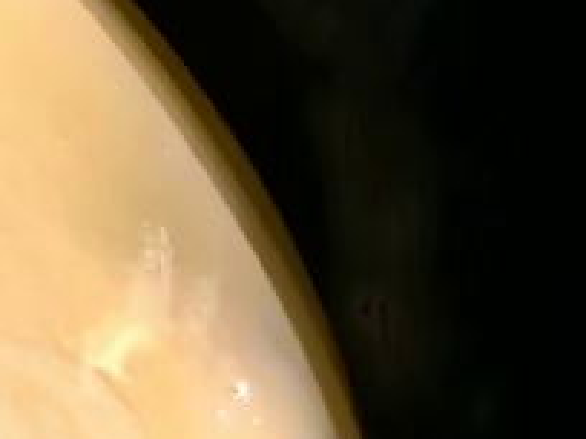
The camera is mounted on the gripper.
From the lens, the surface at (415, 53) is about 0.082 meters away.
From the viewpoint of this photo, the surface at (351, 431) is 0.090 meters away.
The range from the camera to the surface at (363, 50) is 0.083 meters.
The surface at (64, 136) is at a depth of 0.092 meters.
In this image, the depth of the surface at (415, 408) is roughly 0.089 meters.
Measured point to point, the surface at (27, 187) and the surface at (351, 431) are 0.040 meters apart.
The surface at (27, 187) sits 0.095 meters from the camera.
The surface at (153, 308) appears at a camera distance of 0.094 meters.
